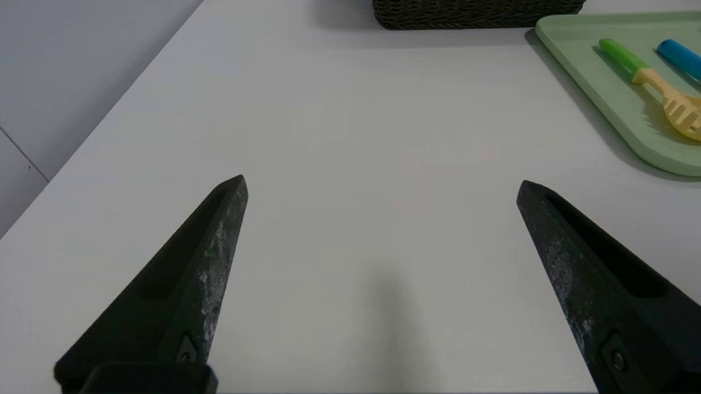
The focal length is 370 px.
The surface at (410,87) and the surface at (491,299) differ in depth, and the closer of them is the surface at (491,299).
Relative to the camera, the surface at (657,74) sits at a depth of 305 mm.
Along the camera's viewing axis, the surface at (492,250) is 207 mm out.
The surface at (296,350) has a depth from the camera of 172 mm.
The camera is separated from the surface at (199,286) by 82 mm.
The surface at (493,51) is at a depth of 380 mm.
